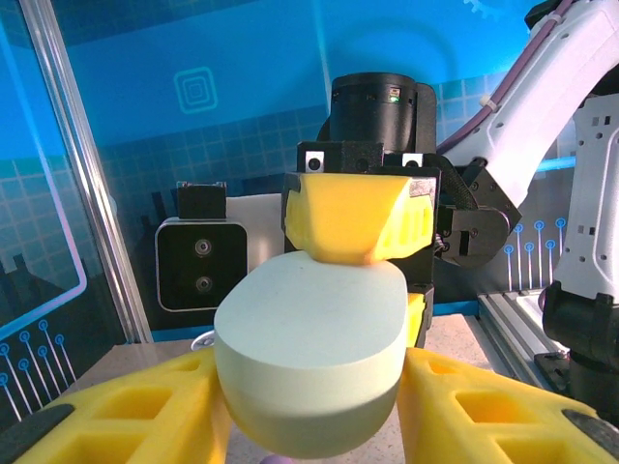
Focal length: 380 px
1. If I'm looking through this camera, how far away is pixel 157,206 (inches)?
30.4 in
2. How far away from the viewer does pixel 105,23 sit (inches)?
27.2 in
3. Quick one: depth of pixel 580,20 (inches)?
11.5 in
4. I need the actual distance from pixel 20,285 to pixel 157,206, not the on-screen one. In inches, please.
10.6 in
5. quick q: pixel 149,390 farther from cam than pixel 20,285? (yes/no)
No
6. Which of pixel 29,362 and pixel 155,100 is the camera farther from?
Pixel 155,100
